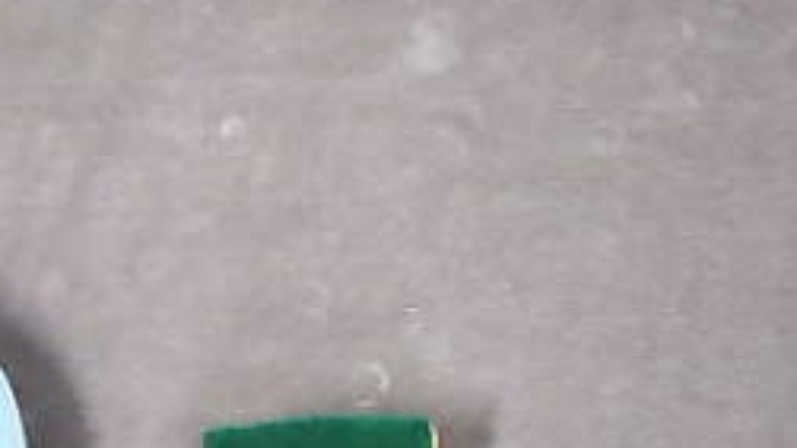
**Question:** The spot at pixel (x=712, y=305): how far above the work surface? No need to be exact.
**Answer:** 0 cm

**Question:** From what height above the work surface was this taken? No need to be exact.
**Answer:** 38 cm

